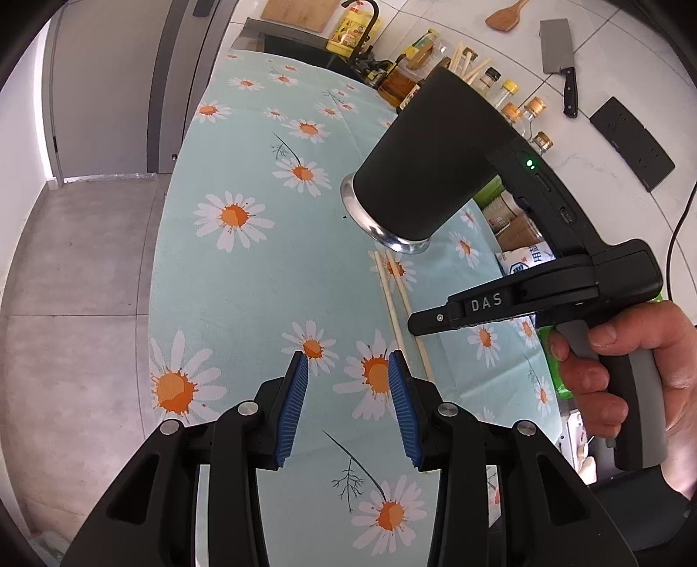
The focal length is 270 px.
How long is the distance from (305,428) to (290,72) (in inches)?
23.74

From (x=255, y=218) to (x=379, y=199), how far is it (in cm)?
11.2

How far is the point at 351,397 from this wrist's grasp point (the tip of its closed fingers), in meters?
0.049

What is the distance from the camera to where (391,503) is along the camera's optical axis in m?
0.138

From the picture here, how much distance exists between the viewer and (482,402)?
221 millimetres

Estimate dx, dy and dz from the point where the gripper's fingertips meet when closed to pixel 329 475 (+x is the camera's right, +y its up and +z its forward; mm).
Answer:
(-12, -74, 2)

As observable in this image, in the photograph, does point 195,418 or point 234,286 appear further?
point 234,286

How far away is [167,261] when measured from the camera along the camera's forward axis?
0.145 m

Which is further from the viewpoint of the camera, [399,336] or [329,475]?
[399,336]

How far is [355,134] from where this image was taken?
35.8 cm

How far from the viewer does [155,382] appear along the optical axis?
11.1cm

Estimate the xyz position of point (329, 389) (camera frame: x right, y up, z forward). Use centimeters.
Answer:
(-1.3, -6.1, 16.2)

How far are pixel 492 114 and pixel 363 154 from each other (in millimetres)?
216

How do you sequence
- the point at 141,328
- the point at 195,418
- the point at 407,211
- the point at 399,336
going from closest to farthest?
the point at 195,418, the point at 399,336, the point at 407,211, the point at 141,328

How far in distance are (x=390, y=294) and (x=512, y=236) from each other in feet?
0.980

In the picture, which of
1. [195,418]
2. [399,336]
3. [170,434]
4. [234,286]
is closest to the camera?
[170,434]

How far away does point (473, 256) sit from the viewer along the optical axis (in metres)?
0.343

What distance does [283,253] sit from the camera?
19.4 cm

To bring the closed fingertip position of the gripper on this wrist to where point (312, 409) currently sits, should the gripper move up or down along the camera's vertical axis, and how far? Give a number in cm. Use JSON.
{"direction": "down", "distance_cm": 3.6}

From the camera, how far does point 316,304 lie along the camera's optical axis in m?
0.188

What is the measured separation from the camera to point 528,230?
1.168ft

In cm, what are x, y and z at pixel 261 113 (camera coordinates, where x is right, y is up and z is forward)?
(-11.4, 22.9, 27.7)

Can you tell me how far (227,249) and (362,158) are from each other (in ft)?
0.776

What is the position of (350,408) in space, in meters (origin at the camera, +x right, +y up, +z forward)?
(0.000, -0.074, 0.162)

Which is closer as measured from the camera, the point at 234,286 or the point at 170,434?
the point at 170,434

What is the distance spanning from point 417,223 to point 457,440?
213 millimetres

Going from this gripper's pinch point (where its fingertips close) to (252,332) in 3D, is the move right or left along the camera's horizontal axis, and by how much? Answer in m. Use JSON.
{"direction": "left", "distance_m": 0.059}
